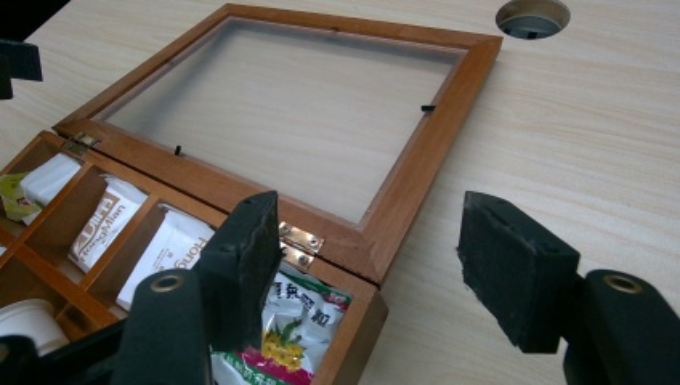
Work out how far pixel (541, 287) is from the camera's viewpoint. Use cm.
6.9 centimetres.
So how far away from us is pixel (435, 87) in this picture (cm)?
24.6 centimetres.
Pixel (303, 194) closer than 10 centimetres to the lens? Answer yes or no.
No.
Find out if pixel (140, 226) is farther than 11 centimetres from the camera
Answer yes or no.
Yes.
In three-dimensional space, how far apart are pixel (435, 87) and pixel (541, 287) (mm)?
201 millimetres.
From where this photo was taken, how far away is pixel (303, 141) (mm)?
249 millimetres.
